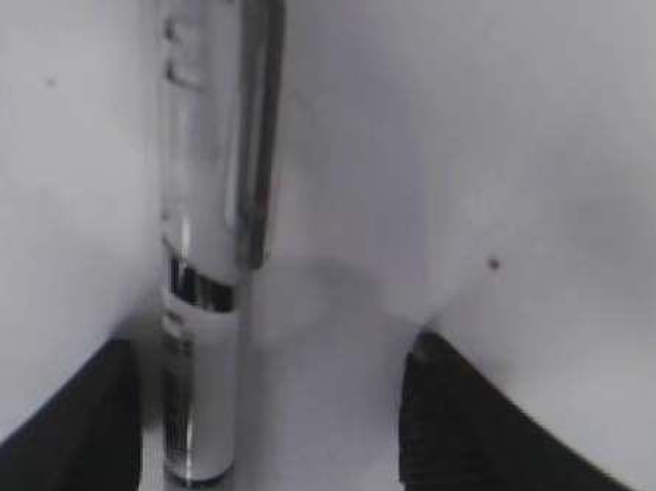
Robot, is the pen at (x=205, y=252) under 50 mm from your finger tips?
yes

